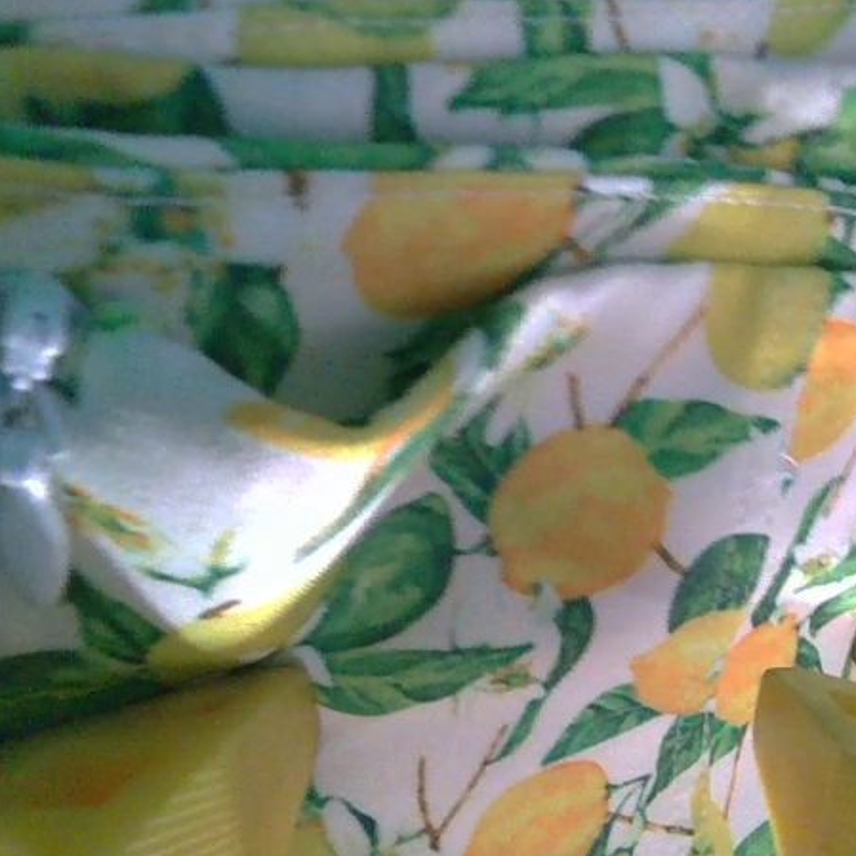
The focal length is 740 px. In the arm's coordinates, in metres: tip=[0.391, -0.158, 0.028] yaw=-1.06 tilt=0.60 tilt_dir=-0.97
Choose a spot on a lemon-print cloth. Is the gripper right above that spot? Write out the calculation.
Lemon-print cloth: at (378, 243)
Spot straight below the gripper: (496, 672)
Offset right in the picture ≈ -0.010 m
Offset up in the picture ≈ 0.056 m
Picture right, in the arm's axes = (cos(yaw), sin(yaw)) = (cos(-1.06), sin(-1.06)) = (0.489, -0.872)
Picture up, in the arm's axes = (-sin(yaw), cos(yaw)) = (0.872, 0.489)
Move = offset right · picture right + offset up · picture up = -0.010 · (0.489, -0.872) + 0.056 · (0.872, 0.489) = (0.044, 0.036) m
New position = tip + move = (0.391, -0.158) + (0.044, 0.036) = (0.435, -0.122) m
Distance to move = √(0.044² + 0.036²) = 0.057 m
Lined up (within 0.02 m)? 0.057 ≥ 0.02, so no
